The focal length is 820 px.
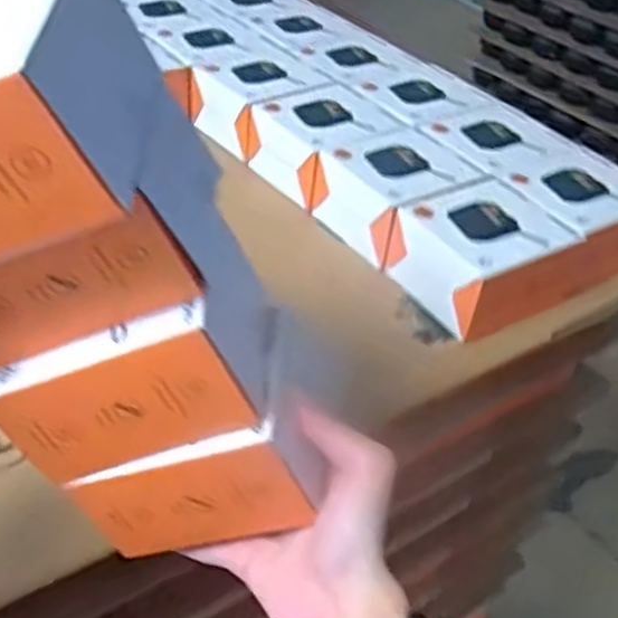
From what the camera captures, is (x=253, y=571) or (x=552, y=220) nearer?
(x=253, y=571)

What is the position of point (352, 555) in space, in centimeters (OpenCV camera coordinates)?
(1.9, 11.0, 36.4)

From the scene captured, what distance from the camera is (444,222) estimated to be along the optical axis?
0.629 m

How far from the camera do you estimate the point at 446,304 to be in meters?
0.618

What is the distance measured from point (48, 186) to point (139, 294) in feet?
0.255

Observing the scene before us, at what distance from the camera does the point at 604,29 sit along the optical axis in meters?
2.424

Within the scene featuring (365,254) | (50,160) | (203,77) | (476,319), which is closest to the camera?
(50,160)

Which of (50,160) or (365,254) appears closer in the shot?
(50,160)

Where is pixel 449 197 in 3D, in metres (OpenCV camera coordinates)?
(0.110, -0.087, 0.655)

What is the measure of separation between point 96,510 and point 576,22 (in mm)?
2456

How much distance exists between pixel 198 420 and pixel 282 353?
2.64 inches

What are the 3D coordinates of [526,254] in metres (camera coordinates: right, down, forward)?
(0.159, -0.040, 0.610)

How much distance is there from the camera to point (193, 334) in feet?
1.108

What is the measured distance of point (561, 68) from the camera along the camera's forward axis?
257.7 centimetres

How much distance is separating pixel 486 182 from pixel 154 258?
1.334 feet

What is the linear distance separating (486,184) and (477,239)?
74 mm

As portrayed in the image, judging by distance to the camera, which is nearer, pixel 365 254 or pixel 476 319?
pixel 476 319

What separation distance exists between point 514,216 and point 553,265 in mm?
50

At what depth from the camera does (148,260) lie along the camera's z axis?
338 millimetres

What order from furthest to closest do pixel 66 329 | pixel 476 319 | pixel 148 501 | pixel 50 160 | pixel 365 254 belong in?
pixel 365 254 → pixel 476 319 → pixel 148 501 → pixel 66 329 → pixel 50 160

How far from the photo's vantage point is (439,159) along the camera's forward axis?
2.305 feet

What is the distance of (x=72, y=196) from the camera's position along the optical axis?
28.8 cm

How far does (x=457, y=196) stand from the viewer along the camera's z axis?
657 millimetres
